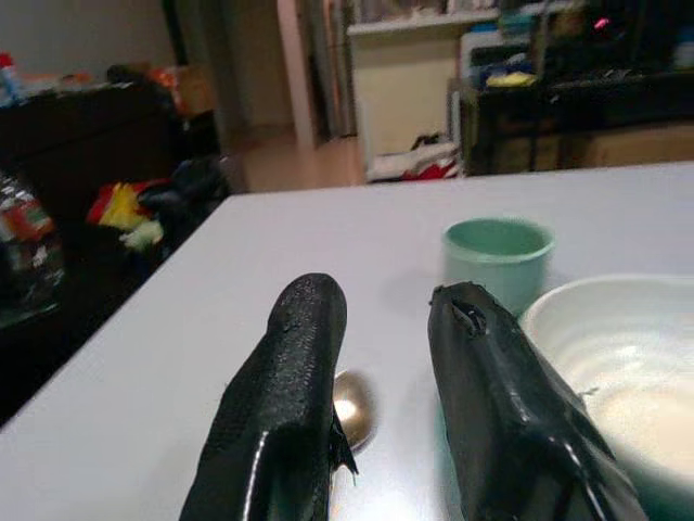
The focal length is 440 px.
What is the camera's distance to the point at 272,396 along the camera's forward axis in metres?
0.06

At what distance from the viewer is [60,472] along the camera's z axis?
27.9 cm

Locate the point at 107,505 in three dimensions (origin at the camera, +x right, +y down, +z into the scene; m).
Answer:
(-0.139, 0.138, 0.255)

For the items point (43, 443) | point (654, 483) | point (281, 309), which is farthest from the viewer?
point (43, 443)

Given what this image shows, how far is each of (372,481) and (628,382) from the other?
159 millimetres

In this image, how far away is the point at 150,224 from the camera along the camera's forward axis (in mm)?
1167

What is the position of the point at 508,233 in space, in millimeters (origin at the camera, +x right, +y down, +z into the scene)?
(126, -25, 349)

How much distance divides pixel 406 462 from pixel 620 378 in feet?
0.45

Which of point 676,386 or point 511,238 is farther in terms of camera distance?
point 511,238

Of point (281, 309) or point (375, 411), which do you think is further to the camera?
point (375, 411)

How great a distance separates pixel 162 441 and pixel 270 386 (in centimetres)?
27.5

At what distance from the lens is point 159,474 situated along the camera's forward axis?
26.9 cm

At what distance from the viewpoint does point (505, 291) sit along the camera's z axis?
296mm

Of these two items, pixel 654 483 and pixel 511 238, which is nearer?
pixel 654 483

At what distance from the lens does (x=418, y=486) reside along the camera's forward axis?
24.3 centimetres

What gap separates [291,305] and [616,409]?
0.24m

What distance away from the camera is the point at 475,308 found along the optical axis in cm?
7.9

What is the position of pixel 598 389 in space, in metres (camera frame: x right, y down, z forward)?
(0.144, 0.072, 0.255)

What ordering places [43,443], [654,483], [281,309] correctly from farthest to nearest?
[43,443]
[654,483]
[281,309]

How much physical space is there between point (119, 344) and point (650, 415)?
0.41 metres

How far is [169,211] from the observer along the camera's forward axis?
118.0 cm

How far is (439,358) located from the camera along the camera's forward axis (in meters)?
0.09

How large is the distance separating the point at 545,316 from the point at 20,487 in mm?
337
